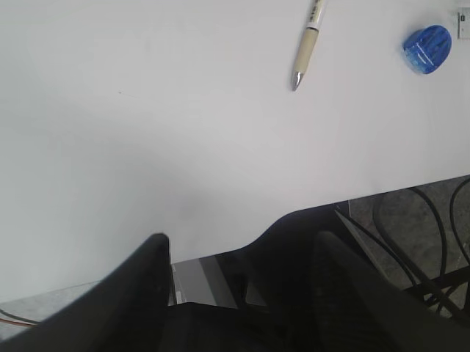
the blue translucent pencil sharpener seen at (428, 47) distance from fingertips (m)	0.31
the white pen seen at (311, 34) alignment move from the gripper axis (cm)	6 right and 6 up
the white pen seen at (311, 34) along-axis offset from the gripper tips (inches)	9
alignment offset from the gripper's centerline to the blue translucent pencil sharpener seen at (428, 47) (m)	0.17 right and 0.05 up
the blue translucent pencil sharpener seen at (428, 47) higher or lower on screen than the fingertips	higher
